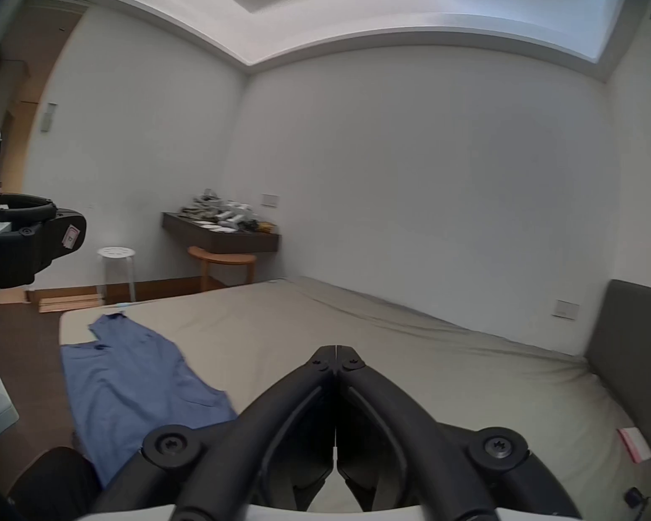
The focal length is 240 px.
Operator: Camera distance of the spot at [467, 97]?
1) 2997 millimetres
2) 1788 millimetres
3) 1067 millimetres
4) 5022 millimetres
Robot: 3
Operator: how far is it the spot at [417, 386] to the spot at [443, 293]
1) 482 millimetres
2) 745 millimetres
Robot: 2
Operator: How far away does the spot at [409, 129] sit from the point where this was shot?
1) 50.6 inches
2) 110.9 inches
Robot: 1
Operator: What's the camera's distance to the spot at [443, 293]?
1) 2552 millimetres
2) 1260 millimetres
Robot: 2
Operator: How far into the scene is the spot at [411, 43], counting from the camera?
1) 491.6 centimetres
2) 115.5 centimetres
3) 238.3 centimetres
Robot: 2
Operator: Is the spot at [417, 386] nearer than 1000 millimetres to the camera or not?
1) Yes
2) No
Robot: 1
